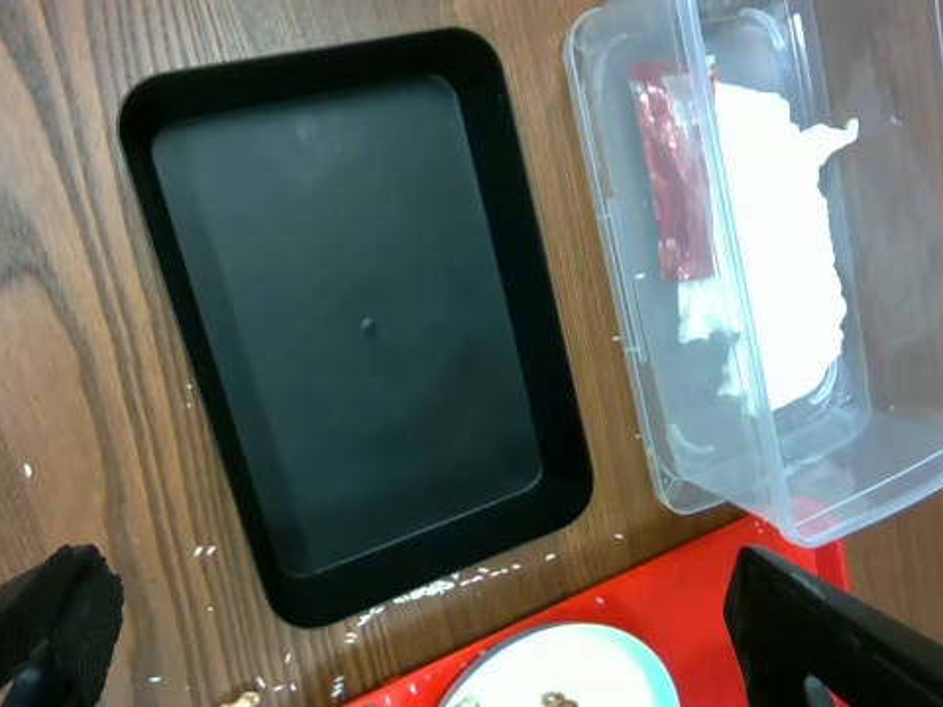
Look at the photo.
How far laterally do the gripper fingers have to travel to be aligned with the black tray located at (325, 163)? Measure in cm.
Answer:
5.2 cm left to line up with the black tray located at (325, 163).
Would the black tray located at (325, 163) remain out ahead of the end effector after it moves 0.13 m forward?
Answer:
Yep
